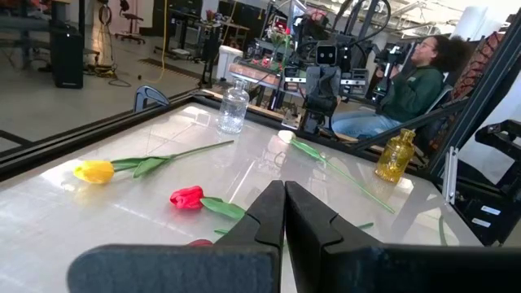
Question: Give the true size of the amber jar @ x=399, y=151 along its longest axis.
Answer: Approximately 13.1 cm

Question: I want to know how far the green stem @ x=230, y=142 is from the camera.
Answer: Approximately 61.1 cm

